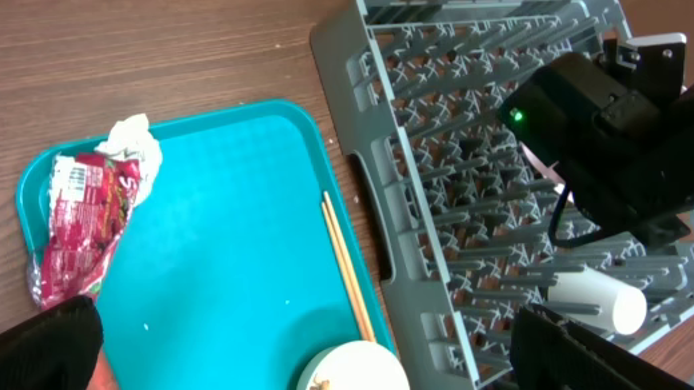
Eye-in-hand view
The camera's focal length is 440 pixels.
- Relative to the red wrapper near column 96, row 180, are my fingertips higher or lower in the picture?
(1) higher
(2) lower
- 2
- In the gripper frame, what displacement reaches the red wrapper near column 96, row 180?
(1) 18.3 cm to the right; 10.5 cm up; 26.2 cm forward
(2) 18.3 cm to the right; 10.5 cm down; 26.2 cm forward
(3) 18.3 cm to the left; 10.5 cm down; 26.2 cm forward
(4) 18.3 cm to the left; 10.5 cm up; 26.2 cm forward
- 3
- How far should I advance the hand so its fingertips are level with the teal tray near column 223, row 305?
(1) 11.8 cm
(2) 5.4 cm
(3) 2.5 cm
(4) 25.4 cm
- 4
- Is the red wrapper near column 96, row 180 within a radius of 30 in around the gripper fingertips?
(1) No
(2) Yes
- 2
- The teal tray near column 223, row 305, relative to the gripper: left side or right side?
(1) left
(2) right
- 1
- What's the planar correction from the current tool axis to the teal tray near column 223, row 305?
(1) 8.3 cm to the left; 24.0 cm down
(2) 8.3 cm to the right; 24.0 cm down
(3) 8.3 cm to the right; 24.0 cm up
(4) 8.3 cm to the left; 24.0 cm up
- 1
